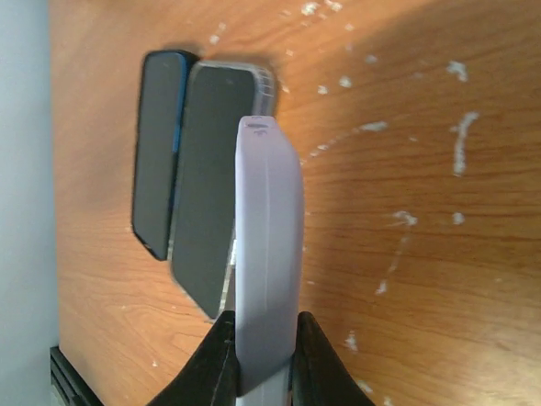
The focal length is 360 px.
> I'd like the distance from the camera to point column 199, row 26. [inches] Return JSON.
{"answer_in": 9.4}
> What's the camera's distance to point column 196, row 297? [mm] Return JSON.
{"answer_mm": 230}
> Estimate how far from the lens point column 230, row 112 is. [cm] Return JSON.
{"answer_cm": 19.5}
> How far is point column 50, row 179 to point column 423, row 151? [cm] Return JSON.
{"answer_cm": 74.9}
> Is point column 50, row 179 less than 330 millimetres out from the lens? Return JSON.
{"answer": false}
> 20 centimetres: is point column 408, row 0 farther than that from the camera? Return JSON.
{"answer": false}
